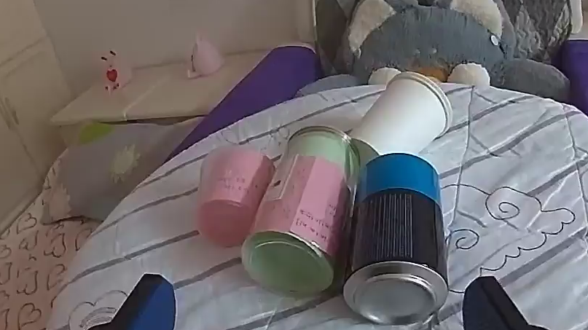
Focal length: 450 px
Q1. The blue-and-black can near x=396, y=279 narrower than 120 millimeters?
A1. yep

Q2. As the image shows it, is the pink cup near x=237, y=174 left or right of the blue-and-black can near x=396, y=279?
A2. left

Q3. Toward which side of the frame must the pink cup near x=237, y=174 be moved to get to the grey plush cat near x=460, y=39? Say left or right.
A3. right

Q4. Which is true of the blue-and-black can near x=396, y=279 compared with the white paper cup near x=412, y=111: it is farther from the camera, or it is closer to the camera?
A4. closer

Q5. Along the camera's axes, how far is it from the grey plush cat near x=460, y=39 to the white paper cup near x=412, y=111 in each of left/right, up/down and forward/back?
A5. left by 231 millimeters, then down by 228 millimeters, then back by 527 millimeters

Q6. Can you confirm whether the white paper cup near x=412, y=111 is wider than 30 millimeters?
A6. yep

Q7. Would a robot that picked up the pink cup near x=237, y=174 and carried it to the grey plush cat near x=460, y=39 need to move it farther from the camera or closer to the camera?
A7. farther

